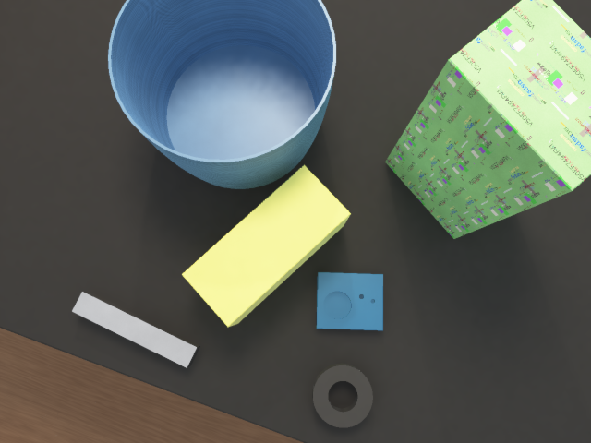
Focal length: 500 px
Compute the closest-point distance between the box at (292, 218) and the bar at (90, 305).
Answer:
about 0.05 m
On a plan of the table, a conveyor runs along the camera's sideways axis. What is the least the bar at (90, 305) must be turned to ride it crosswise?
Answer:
about 63 deg
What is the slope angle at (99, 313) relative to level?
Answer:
about 0 deg
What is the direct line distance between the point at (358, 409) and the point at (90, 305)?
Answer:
about 0.32 m
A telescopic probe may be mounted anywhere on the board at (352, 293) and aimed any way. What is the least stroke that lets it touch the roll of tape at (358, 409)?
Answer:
about 0.04 m
